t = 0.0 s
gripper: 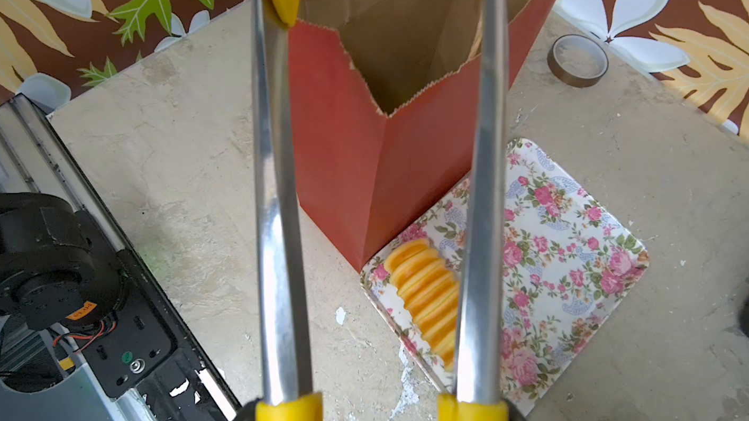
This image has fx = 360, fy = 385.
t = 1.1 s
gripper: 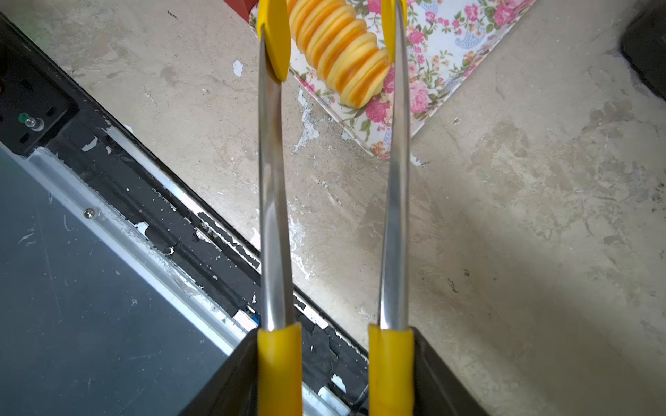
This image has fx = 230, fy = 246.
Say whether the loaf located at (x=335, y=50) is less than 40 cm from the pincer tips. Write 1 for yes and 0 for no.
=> 1
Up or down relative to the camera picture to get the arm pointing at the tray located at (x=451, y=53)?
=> up
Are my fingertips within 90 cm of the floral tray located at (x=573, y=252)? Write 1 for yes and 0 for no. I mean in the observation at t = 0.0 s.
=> 1
